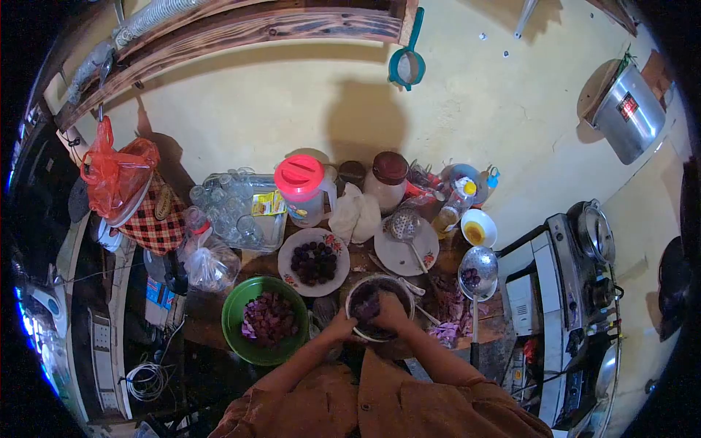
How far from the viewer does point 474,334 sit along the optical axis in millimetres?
510

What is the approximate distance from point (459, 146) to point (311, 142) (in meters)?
0.468

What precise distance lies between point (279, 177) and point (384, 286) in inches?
15.43

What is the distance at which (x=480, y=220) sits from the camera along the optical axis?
736 mm

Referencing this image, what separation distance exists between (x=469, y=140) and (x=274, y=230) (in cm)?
70.5

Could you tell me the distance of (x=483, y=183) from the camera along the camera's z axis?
733mm

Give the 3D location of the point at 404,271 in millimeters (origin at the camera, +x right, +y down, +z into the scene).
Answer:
(151, 177, 669)

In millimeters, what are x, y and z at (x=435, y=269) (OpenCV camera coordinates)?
(260, 182, 684)

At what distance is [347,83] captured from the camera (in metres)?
0.479

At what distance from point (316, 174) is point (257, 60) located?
13.51 inches

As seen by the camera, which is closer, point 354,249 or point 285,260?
point 285,260

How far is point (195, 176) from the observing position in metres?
0.785

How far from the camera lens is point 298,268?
644 millimetres

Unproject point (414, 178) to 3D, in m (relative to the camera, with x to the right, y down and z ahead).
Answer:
(0.196, -0.115, 0.717)

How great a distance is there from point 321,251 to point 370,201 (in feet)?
0.696

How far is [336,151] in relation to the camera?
67.6 centimetres

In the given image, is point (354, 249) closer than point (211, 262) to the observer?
No

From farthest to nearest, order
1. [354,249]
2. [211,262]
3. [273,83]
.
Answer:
[354,249]
[211,262]
[273,83]

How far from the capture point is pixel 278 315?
56.7cm

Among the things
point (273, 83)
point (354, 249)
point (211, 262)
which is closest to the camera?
point (273, 83)

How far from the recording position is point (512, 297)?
138.9cm

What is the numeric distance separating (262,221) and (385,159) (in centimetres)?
46.0
